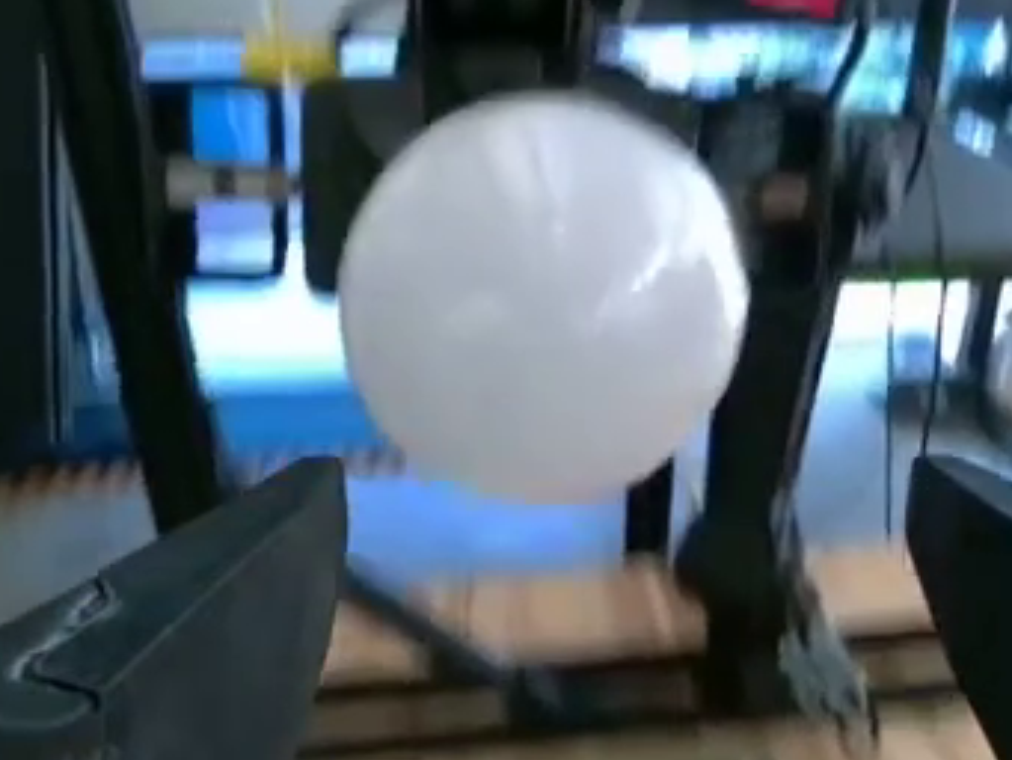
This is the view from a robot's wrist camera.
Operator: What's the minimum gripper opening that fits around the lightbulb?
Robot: 5.6 cm
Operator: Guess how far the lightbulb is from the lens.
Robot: 12.3 cm
